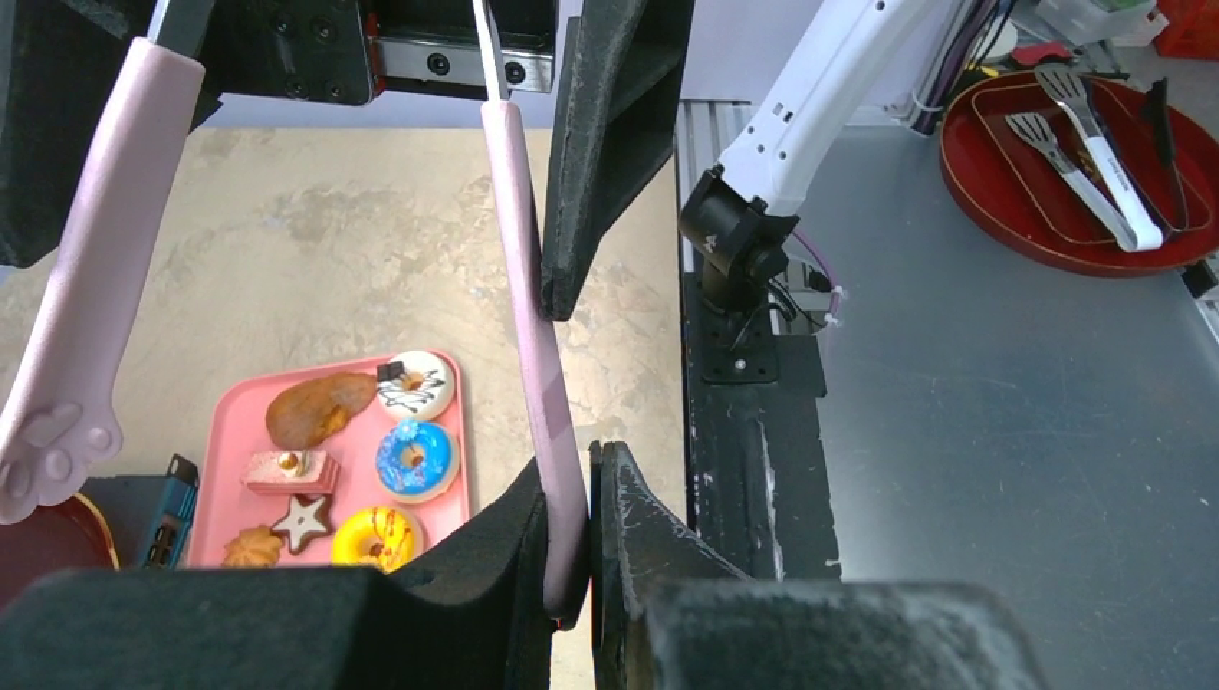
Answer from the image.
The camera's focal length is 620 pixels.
Operator: how wide the white doughnut is?
Robot: 6.5 cm
Operator: Tell me the distance from the viewpoint to the pink tray.
Robot: 50.7 cm
Operator: If I'm looking through this camera, how far away is the white doughnut?
Robot: 52.9 cm
